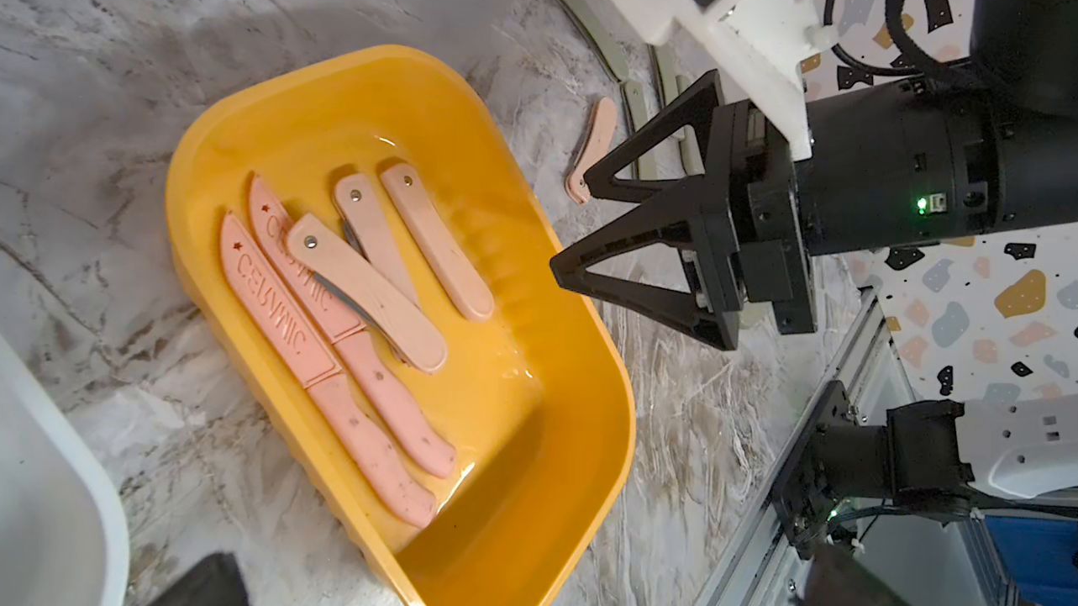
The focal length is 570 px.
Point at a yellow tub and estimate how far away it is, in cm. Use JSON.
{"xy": [529, 398], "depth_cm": 35.1}
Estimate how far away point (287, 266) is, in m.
0.271
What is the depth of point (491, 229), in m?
0.326
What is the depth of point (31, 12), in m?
0.234
